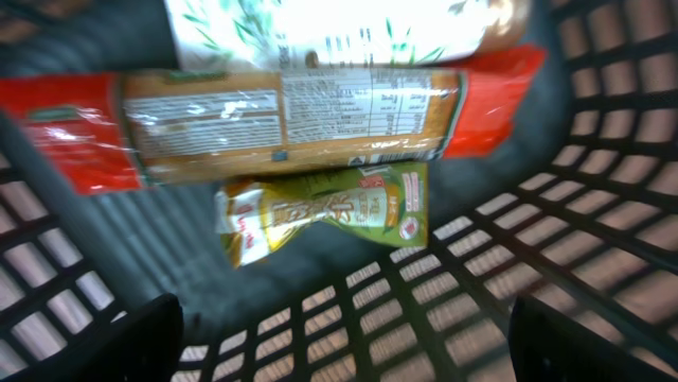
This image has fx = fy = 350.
**Which has more distance from the camera: pixel (108,156) or pixel (644,122)?**
I'd go with pixel (644,122).

**quick q: the basket at (593,264) under 100 mm from the cam? Write 1 for yes and 0 for no.**
0

**From this vantage point, how far off is pixel (436,203)?**
Pixel (436,203) sits about 270 mm away.

**Can you tell me which is farther away, pixel (654,246) or pixel (51,54)?**
Looks like pixel (51,54).

